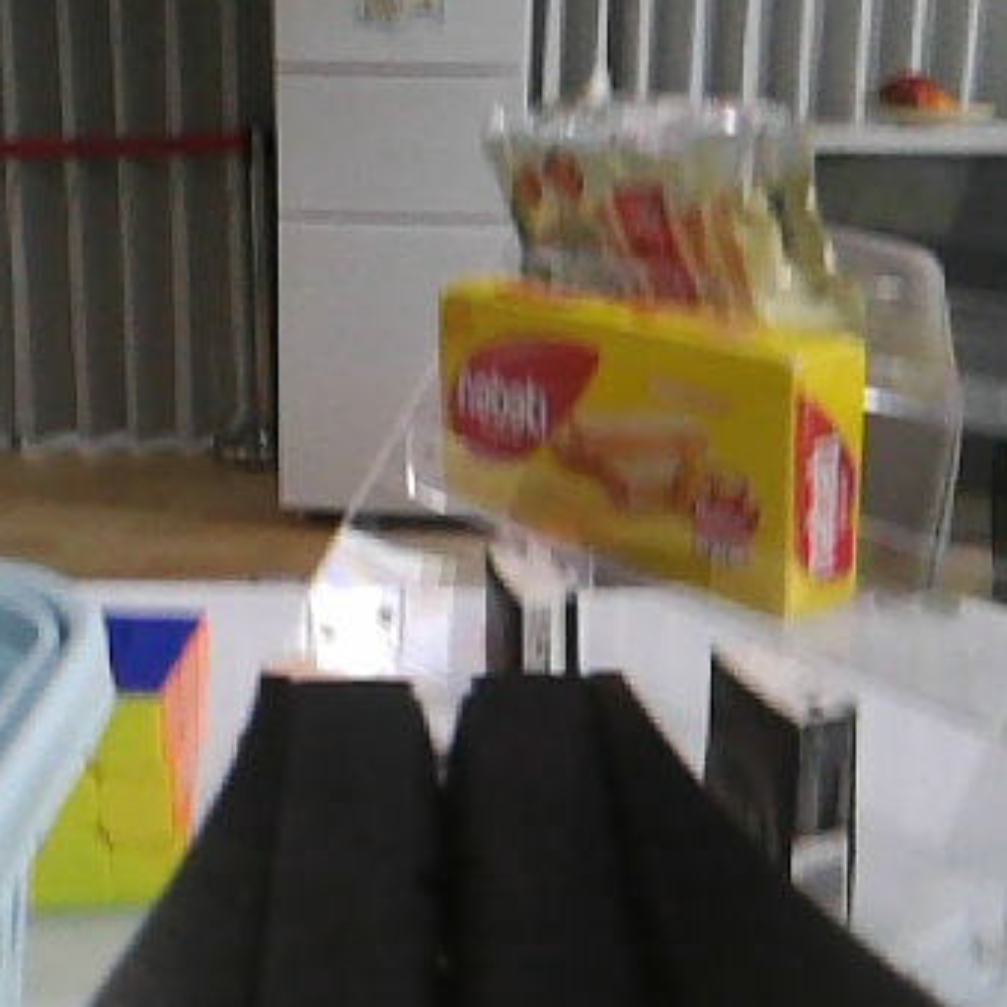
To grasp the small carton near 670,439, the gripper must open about 3.8 inches.
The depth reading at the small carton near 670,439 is 20.7 inches.
